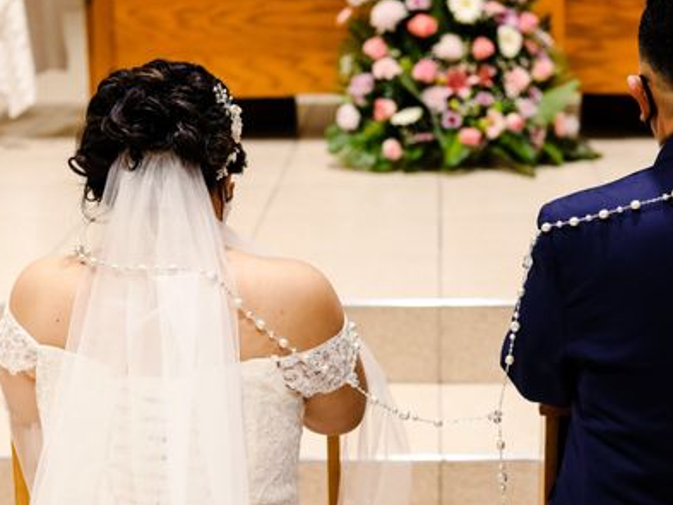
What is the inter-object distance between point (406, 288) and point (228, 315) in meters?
1.88

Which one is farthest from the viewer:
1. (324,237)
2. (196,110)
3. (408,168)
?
(408,168)

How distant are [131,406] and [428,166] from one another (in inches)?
133

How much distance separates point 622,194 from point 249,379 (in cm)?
69

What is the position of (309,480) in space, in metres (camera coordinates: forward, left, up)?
(3.52, 0.06, -0.49)

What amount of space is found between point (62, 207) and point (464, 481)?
202 centimetres

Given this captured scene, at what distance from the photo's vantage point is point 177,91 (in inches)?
87.6

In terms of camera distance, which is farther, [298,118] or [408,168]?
[298,118]

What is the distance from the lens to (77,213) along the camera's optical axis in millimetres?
4987

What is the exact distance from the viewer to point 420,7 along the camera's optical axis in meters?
5.23

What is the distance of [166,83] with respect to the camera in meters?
2.23

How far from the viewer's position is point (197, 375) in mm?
2227

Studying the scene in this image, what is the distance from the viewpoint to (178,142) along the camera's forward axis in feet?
7.29

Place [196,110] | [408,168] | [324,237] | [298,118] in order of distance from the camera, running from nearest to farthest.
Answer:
[196,110], [324,237], [408,168], [298,118]

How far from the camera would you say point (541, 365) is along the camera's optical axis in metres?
1.90

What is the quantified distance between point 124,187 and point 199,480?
1.37 ft

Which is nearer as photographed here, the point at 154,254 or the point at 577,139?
the point at 154,254

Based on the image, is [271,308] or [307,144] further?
[307,144]

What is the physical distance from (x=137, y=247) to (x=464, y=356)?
1772mm

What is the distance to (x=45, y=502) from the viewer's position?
233 cm

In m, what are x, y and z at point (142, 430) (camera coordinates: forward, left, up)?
(2.26, 0.27, -0.25)

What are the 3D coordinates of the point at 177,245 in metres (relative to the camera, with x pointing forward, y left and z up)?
(2.27, 0.22, 0.01)

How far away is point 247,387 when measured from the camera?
89.8 inches
